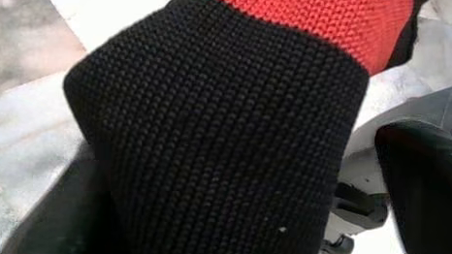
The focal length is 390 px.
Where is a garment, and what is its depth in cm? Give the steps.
Pixel: (216, 111)
Edges: (103, 45), (342, 152)
Span in pixels = √((342 − 103)² + (152 − 45)²) = 262 px
Actual span ≈ 4.3 cm
Depth = focal length × actual span / span in pixels = 390 × 4.3 / 262 = 6.4 cm
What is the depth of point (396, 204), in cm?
9.0
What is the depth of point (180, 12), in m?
0.065
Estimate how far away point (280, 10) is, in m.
0.065
